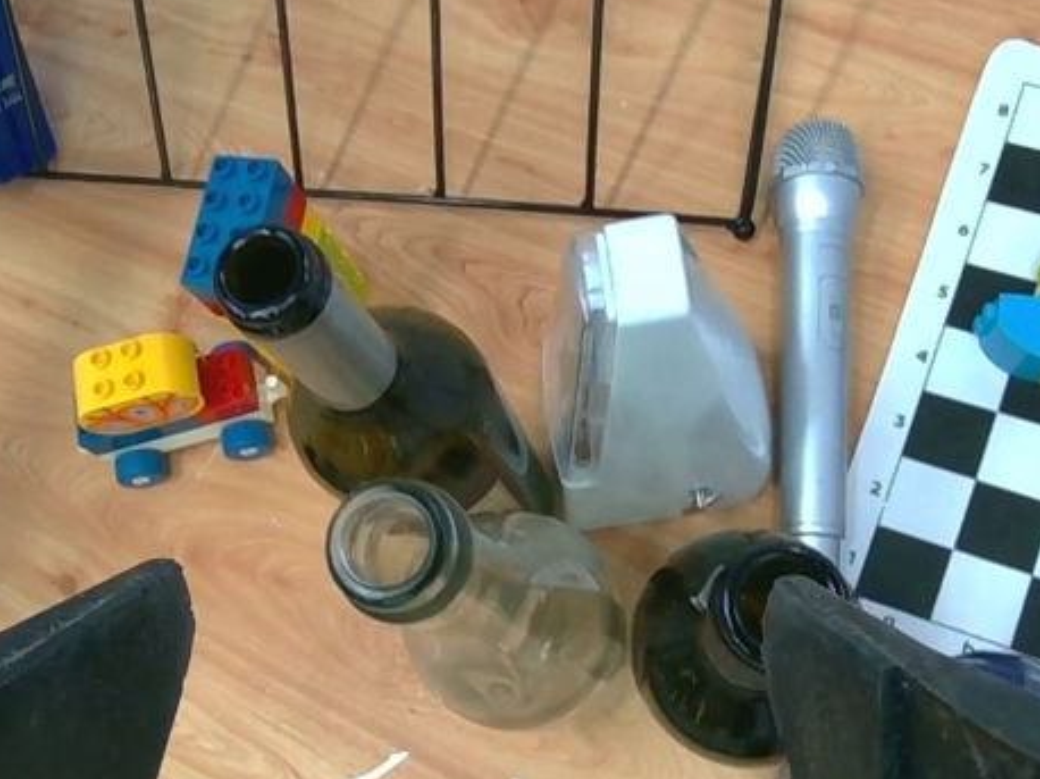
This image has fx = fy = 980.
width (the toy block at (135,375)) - 2.4 in
